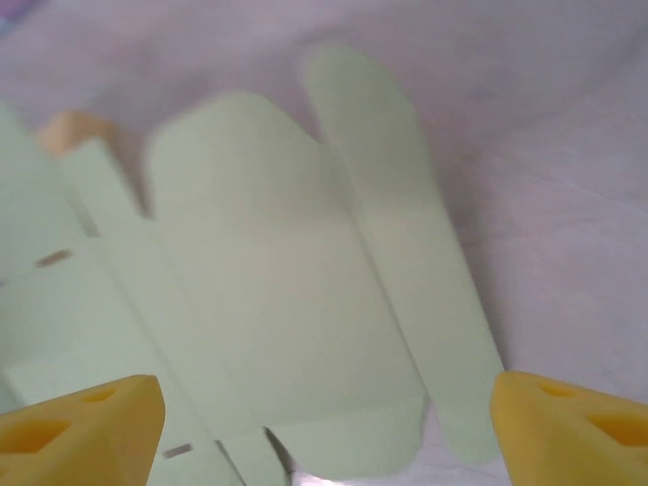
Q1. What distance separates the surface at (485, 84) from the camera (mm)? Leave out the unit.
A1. 202

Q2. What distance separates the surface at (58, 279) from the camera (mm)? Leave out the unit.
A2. 228

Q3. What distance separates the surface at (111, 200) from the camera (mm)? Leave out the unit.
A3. 208

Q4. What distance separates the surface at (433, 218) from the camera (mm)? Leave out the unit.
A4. 173

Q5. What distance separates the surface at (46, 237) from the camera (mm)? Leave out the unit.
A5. 222

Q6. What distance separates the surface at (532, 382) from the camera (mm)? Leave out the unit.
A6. 81

